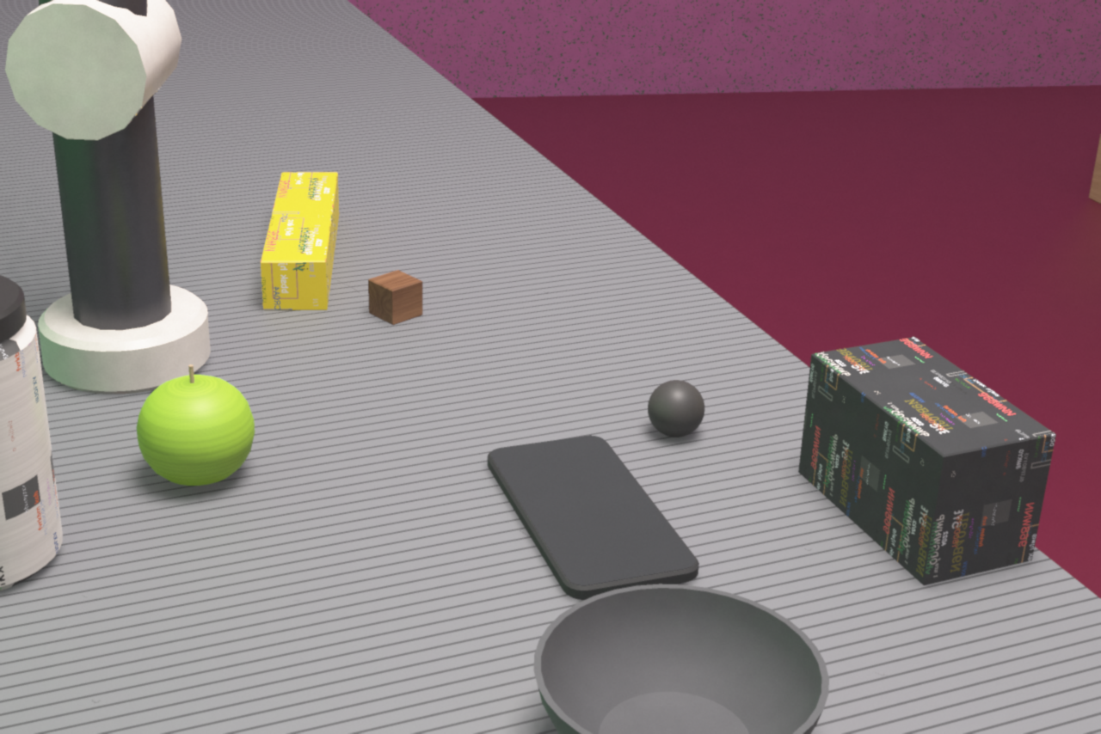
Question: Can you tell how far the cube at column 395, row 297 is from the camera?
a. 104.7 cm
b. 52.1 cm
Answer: a

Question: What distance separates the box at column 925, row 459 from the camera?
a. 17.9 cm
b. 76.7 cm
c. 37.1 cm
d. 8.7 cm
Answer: b

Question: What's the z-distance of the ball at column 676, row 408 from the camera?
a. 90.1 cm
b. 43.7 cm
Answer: a

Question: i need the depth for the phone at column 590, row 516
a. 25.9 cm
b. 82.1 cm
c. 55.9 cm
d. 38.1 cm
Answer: b

